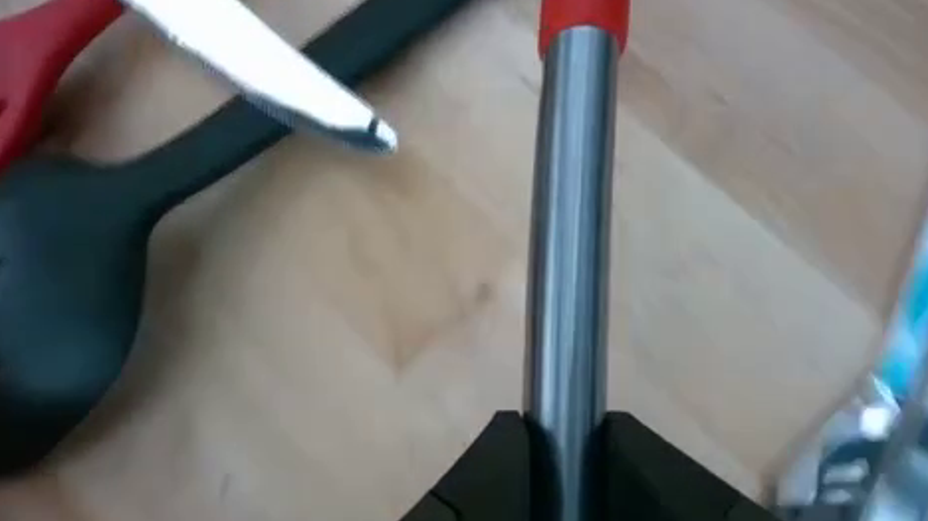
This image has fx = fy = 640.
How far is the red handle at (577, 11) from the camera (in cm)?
10.8
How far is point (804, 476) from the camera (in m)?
0.15
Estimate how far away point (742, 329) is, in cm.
15.4
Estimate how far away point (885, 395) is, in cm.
14.5
